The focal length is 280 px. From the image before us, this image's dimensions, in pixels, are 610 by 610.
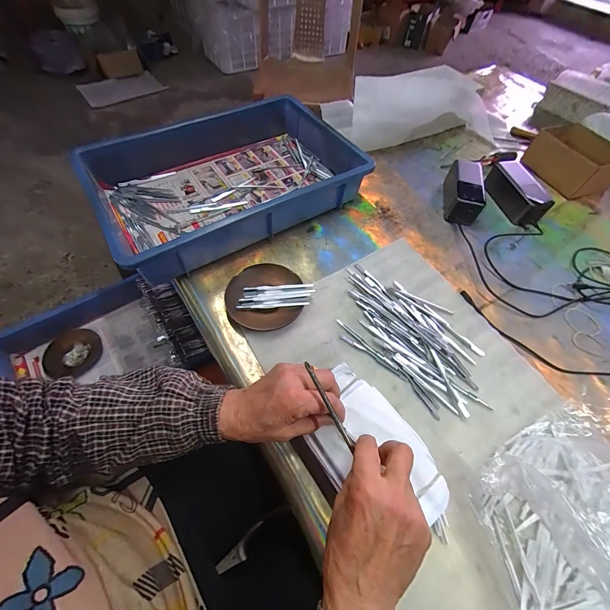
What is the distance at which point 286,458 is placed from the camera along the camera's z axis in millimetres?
324

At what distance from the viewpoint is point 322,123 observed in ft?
1.940

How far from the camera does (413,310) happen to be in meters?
0.423

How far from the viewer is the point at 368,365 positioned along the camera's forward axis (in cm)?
38.4

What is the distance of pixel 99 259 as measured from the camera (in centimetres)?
119.5

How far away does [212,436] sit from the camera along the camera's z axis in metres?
0.272

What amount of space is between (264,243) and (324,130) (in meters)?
0.311

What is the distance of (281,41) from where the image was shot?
6.871ft

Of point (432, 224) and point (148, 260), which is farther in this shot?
point (432, 224)

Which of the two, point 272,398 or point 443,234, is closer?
point 272,398

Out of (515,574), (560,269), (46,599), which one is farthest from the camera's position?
(560,269)

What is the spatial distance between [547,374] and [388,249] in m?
0.287

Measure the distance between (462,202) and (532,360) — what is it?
285 millimetres

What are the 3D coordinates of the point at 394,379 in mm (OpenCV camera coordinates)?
(117, 99, 374)

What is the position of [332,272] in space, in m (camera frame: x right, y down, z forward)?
(0.045, -0.052, 0.463)

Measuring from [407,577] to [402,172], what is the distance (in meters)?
0.671

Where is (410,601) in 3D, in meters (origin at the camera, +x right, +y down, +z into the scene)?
(0.100, 0.281, 0.269)

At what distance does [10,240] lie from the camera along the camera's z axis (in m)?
1.368

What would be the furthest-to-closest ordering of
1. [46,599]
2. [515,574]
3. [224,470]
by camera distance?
[224,470] → [515,574] → [46,599]

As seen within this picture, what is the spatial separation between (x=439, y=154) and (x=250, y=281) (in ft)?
1.845

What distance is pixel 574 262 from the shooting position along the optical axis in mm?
511

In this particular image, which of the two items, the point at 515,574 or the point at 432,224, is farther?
the point at 432,224

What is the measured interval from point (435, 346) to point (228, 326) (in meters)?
0.290
